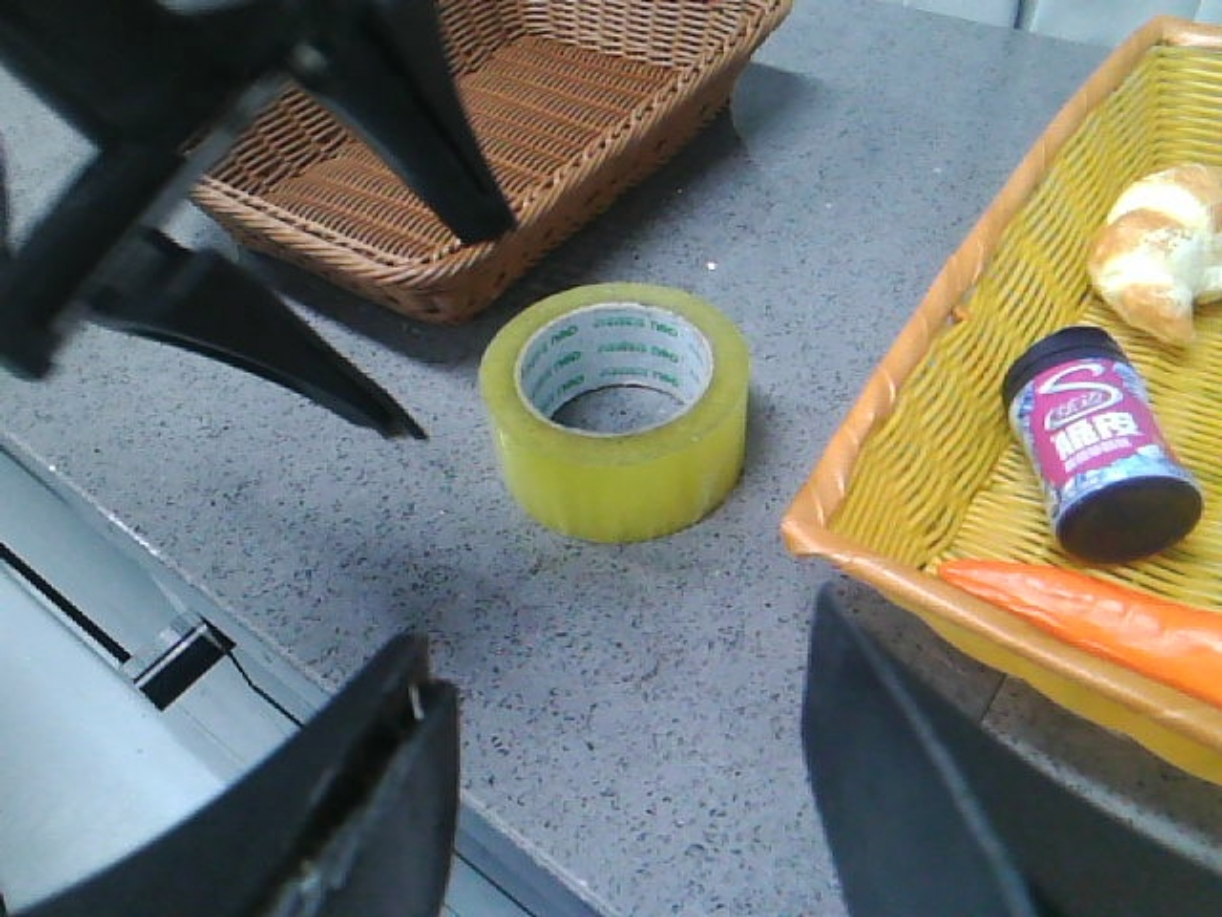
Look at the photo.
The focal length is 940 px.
Input: For my depth test, please say which of the brown wicker basket at pixel <583, 90> and the yellow basket at pixel <923, 482> is the farther object. Answer in a sentence.
Output: Between the brown wicker basket at pixel <583, 90> and the yellow basket at pixel <923, 482>, the more distant from the lens is the brown wicker basket.
Input: I need the width of the tape. Use cm. Answer in a sentence.
Output: Side to side, the width of the tape is about 10.1cm.
Input: Find the depth of the carrot. Use cm. Answer in a sentence.
Output: The image puts the carrot at a depth of 29.2cm.
